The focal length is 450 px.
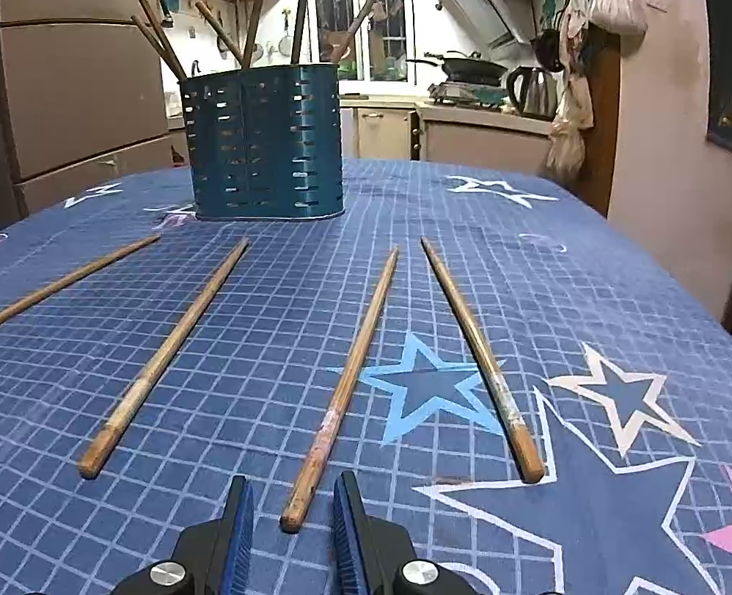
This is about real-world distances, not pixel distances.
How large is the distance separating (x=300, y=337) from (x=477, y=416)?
92 millimetres

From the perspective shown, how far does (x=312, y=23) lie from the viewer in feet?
10.121

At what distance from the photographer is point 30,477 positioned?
120 millimetres

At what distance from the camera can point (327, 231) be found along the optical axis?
368mm

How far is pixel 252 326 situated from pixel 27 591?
0.162 m

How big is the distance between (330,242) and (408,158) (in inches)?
107.41

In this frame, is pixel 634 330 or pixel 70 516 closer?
pixel 70 516

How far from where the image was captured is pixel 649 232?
1.257m

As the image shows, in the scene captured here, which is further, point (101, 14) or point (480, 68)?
point (480, 68)

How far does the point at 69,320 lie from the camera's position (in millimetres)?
229

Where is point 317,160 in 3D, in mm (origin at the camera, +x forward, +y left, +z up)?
(380, 38, 120)

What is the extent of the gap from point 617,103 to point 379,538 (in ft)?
4.675

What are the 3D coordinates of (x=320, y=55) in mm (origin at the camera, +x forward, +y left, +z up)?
(3200, 274, 1924)

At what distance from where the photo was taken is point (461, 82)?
1.957 m

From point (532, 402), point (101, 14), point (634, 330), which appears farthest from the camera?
point (101, 14)

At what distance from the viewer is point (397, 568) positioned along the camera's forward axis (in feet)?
0.242

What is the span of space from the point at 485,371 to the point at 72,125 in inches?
40.16

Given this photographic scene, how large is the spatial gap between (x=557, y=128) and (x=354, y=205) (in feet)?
3.780

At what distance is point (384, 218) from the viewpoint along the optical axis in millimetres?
401

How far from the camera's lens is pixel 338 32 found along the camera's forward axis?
10.281 ft

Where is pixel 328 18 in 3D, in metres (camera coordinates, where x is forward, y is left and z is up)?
(3.075, 0.194, 2.214)

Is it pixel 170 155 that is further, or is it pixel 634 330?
pixel 170 155

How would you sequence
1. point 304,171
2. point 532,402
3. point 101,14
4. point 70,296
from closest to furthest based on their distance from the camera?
point 532,402
point 70,296
point 304,171
point 101,14
